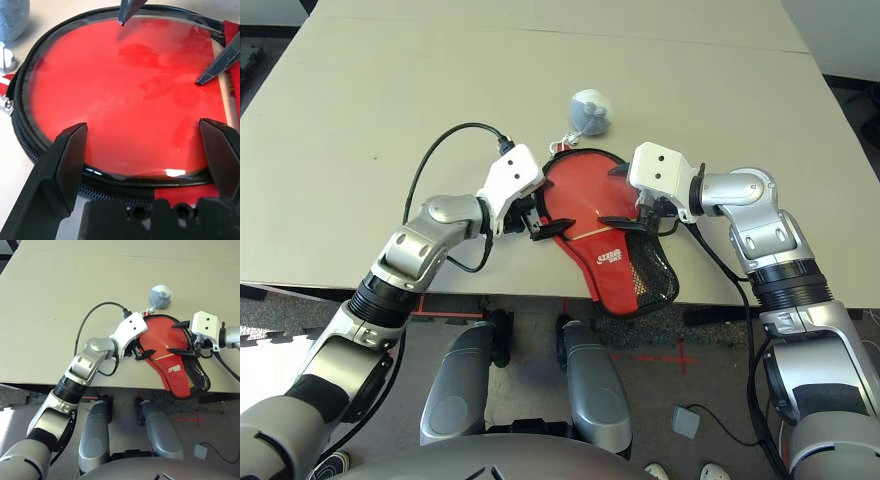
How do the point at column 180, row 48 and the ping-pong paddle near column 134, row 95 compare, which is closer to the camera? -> ping-pong paddle near column 134, row 95
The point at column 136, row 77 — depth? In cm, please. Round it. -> 15
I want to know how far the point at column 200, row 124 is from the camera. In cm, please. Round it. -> 12
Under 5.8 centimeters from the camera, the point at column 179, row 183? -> no
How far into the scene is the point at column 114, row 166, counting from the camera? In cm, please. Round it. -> 11
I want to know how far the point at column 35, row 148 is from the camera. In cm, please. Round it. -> 12
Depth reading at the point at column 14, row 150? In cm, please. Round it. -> 13
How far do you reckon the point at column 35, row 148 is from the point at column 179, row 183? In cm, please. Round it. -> 8
